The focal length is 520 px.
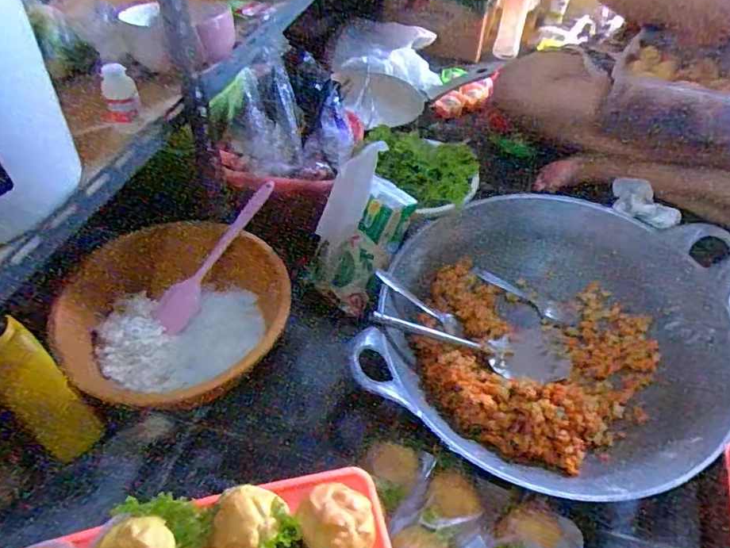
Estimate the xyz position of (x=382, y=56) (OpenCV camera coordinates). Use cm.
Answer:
(3.8, -45.8, 109.3)

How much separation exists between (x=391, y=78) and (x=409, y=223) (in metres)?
0.483

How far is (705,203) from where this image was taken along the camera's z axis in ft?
2.988

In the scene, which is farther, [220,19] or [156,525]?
[220,19]

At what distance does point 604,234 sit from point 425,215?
10.51 inches

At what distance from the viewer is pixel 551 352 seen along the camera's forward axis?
27.18 inches

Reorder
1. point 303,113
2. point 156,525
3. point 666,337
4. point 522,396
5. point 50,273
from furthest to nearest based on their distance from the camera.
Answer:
point 303,113 → point 666,337 → point 522,396 → point 50,273 → point 156,525

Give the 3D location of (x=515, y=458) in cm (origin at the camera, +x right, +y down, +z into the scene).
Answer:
(17.3, 21.2, 59.0)

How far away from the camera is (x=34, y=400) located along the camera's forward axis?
49.6cm

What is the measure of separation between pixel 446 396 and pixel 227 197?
1.360ft

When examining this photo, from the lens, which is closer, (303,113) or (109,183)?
(109,183)

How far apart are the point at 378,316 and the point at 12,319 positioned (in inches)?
15.00

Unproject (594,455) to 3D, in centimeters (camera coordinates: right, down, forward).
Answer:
(26.6, 21.0, 59.3)

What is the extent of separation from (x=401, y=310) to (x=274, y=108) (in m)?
0.330

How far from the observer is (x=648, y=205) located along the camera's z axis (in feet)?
2.963

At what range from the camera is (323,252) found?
0.690 metres

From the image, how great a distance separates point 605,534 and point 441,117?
0.813 metres

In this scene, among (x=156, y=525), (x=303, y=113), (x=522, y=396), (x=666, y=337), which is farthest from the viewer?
(x=303, y=113)

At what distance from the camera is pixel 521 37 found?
1.302 meters

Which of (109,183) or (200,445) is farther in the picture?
(200,445)

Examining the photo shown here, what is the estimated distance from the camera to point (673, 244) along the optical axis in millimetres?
696

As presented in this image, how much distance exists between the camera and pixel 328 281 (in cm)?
69.3

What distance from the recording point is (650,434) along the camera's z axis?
596 millimetres
